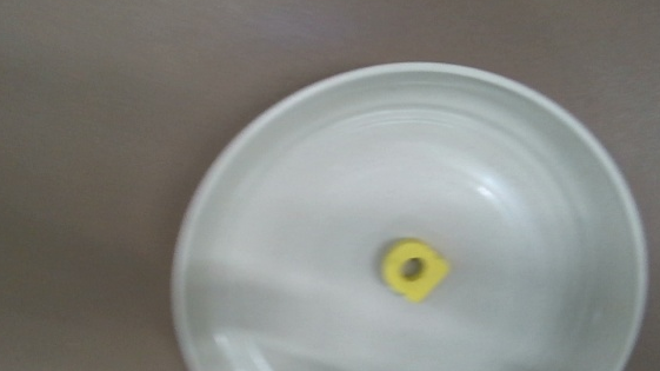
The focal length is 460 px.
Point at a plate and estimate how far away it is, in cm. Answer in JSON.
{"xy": [332, 370], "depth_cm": 22.4}
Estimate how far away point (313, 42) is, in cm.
19.0
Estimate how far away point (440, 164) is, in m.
0.197
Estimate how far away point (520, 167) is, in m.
0.194
